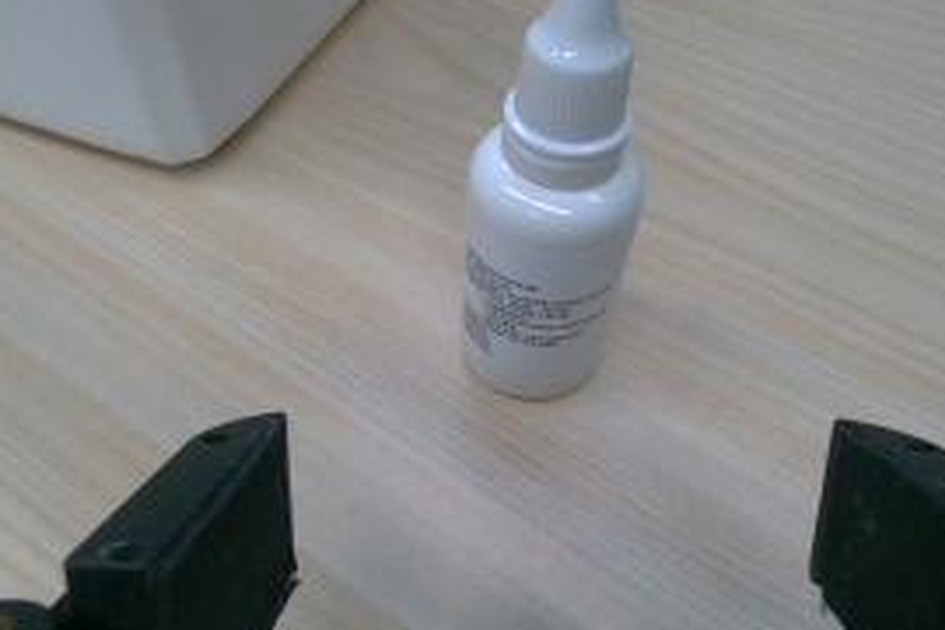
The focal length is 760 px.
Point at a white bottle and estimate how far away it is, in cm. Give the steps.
Location: (554, 166)
Edges: (470, 190), (642, 190)
Size in pixels = 642 - 470 = 172 px
Real size ~ 2.9 cm
Distance = focal length * real size / size in pixels = 760 * 2.9 / 172 = 12.8 cm
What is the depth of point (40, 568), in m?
0.141
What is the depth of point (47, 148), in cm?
20.2
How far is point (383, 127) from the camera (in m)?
0.214
